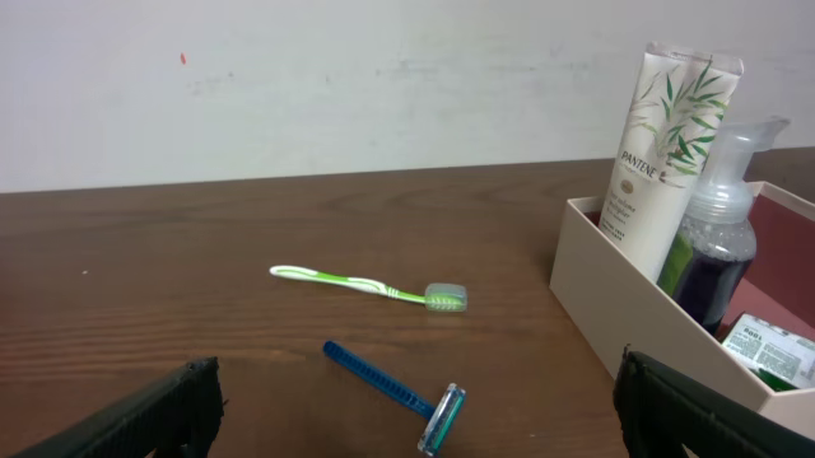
Question: real length of the white Pantene tube in cm?
Answer: 12 centimeters

Question: Not the length, the width: how wide is the white Pantene tube in cm?
Answer: 5 centimeters

Question: The green toothbrush or the white Pantene tube, which one's closer?
Answer: the white Pantene tube

